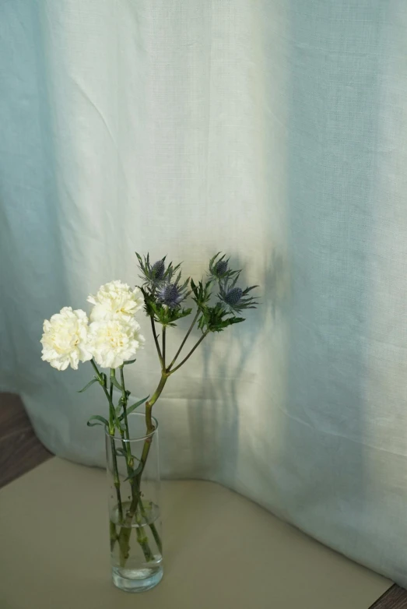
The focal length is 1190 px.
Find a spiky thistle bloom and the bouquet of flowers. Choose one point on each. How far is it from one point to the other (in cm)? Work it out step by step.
Spiky thistle bloom: pixel (236, 296), depth ≈ 133.3 cm
Bouquet of flowers: pixel (118, 353), depth ≈ 126.0 cm
Gap across the image ≈ 14.1 cm
Depth gap = 133.3 − 126.0 = 7.3 cm
Total distance = √(gap across the image² + depth gap²) = √(14.1² + 7.3²) = 15.9 cm
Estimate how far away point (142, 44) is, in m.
1.345
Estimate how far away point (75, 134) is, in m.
1.440
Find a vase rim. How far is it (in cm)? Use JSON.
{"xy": [138, 436], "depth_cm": 139.4}
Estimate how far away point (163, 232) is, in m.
1.426
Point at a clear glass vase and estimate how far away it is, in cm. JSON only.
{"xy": [134, 506], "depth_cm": 137.0}
